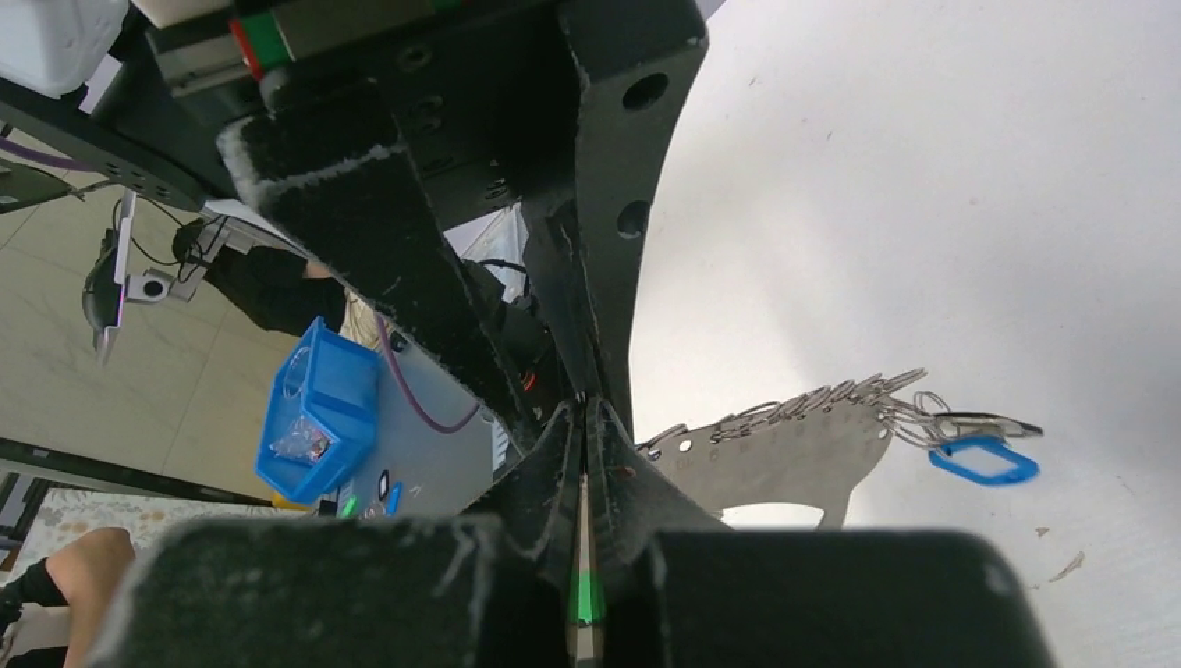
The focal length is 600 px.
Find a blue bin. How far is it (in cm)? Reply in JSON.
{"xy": [326, 379], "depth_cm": 87.9}
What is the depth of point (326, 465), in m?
0.843
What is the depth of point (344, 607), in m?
0.030
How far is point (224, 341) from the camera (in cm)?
269.7
